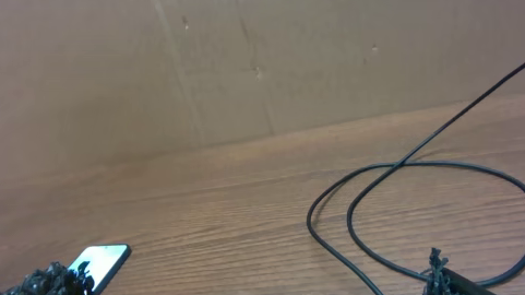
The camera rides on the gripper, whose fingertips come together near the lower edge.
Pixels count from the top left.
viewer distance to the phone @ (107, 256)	17.5 inches
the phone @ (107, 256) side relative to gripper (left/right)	Left
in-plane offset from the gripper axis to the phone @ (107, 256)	Left by 7.4 inches, then down by 9.1 inches
